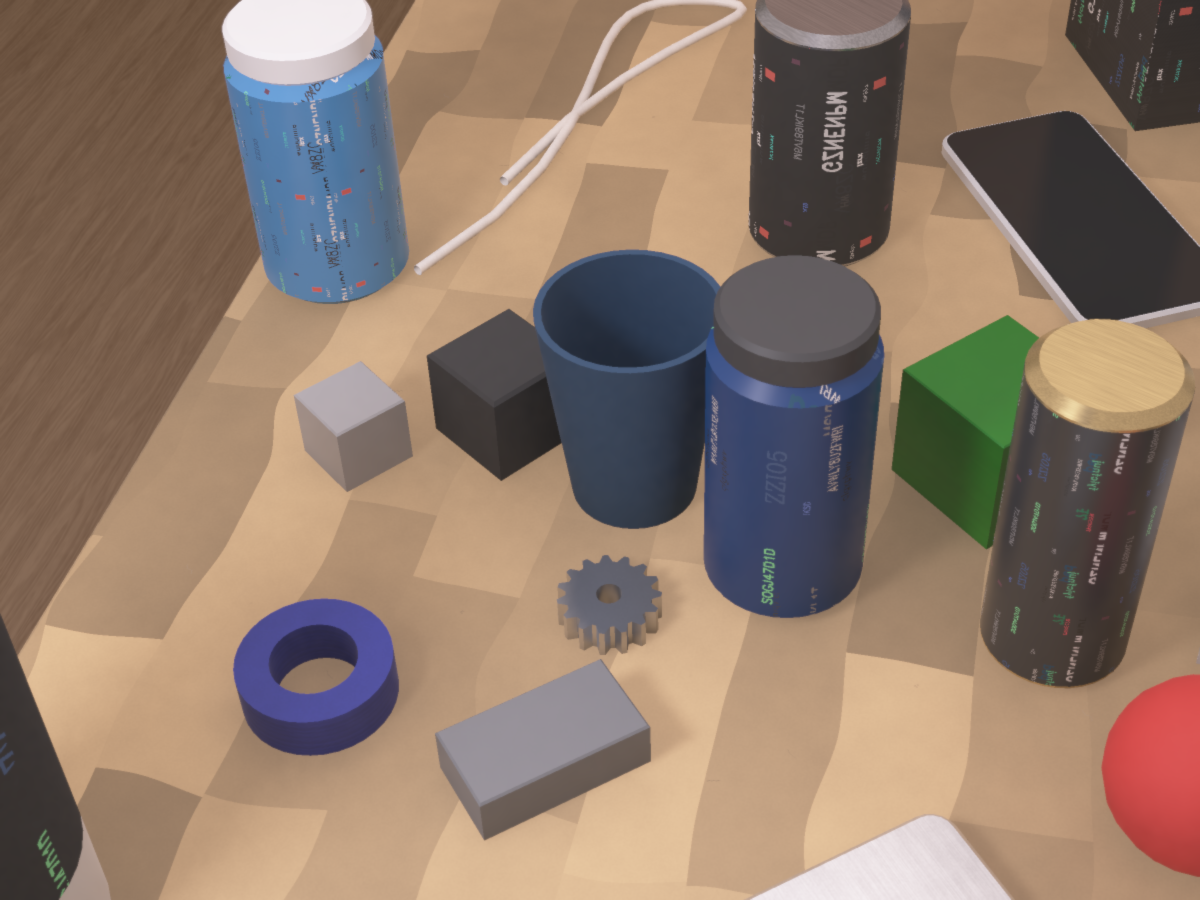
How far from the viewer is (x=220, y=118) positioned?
84.96 inches

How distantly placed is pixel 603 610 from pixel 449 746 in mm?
86

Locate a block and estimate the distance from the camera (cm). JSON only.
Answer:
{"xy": [543, 748], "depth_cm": 60.5}

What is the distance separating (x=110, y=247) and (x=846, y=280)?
1.516 m

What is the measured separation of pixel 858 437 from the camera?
612mm

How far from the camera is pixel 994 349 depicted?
695mm

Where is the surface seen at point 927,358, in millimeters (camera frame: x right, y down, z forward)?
(127, -35, 692)

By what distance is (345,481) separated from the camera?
2.370 feet

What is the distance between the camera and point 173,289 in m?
1.920

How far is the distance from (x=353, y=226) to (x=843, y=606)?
0.906ft

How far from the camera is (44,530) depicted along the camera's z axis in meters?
1.664

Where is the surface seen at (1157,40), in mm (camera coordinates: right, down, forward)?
(268, -197, 859)

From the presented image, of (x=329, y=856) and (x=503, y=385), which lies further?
(x=503, y=385)

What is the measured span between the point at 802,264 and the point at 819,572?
11.4 centimetres

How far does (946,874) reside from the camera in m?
0.575

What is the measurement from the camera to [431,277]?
0.828 meters

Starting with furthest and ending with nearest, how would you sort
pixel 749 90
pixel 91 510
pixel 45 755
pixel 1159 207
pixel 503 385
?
pixel 91 510 → pixel 749 90 → pixel 1159 207 → pixel 503 385 → pixel 45 755

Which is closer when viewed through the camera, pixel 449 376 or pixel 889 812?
pixel 889 812
